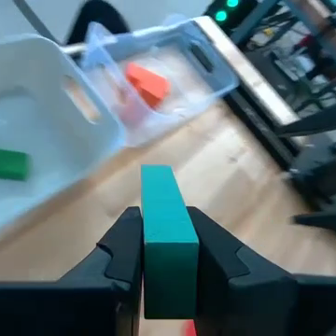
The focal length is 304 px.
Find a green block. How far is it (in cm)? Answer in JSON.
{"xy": [167, 238], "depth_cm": 7.8}
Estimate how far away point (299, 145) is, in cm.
55.6
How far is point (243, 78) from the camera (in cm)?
61.1
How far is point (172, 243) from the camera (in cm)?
7.6
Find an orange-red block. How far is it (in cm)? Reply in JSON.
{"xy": [147, 82], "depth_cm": 40.1}
